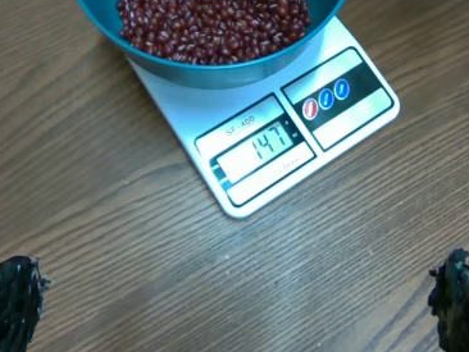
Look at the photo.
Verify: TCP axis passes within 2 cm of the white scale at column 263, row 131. no
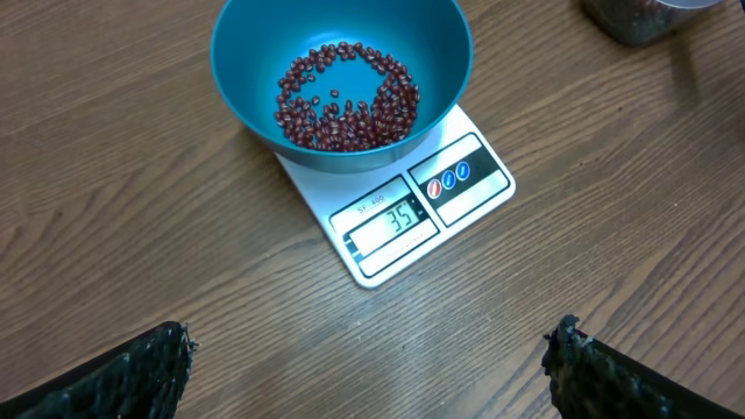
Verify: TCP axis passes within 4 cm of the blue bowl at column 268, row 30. no
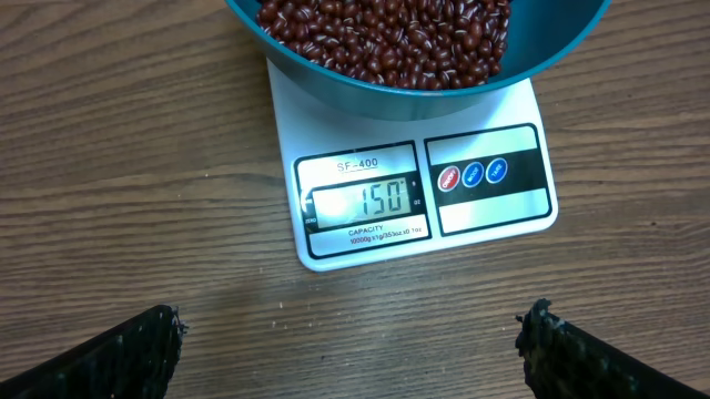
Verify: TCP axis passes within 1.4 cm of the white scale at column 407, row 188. no
